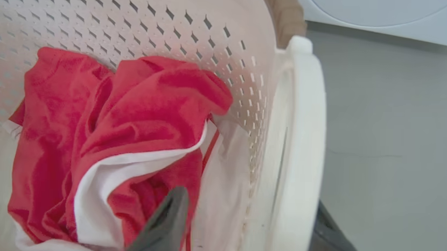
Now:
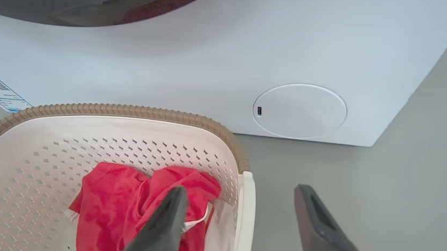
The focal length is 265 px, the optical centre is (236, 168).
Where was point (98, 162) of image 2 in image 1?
[41, 46]
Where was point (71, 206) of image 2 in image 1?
[12, 117]
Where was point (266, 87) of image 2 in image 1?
out of view
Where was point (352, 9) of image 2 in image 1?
out of view
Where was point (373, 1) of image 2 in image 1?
out of view
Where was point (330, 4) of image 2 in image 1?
out of view
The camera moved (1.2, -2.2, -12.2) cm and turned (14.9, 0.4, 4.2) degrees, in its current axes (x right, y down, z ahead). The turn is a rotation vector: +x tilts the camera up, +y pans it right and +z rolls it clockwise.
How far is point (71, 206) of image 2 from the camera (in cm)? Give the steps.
In image 1: (12, 117)
Lens distortion: too large to triangulate
Depth: about 36.7 cm
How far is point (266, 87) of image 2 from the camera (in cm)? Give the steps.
In image 1: out of view, so can't triangulate
Depth: about 36.1 cm
